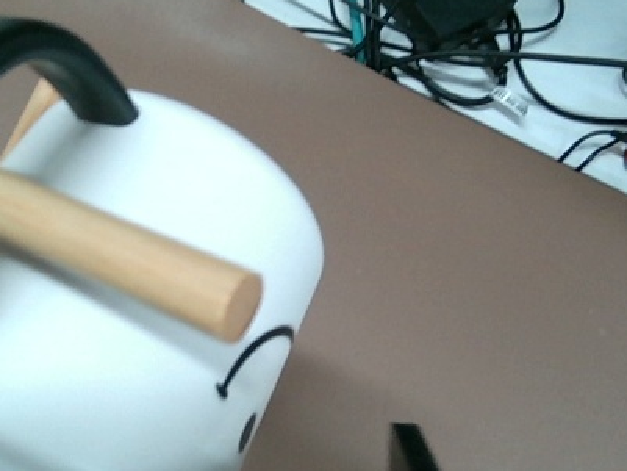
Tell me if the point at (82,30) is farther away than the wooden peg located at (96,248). Yes
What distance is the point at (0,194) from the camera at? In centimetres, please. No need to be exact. 9 centimetres.
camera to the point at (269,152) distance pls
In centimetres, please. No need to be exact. 44 centimetres.
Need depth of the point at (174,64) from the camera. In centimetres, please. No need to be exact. I'd say 45 centimetres.
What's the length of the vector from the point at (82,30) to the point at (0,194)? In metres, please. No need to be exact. Roughly 0.41 metres in a straight line.
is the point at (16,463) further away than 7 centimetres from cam Yes
